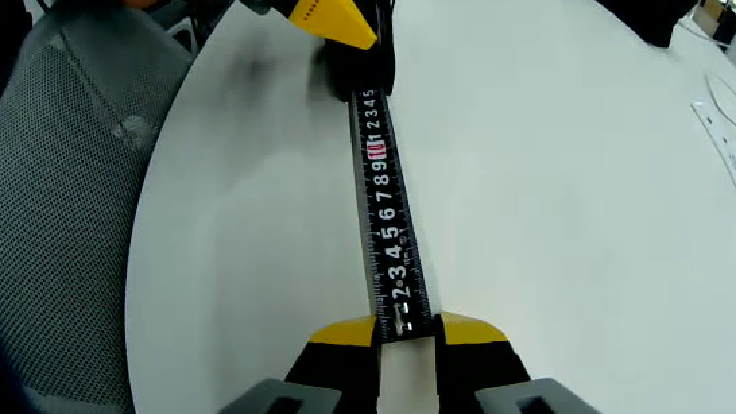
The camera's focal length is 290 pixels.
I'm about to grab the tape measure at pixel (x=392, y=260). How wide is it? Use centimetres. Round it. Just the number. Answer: 2
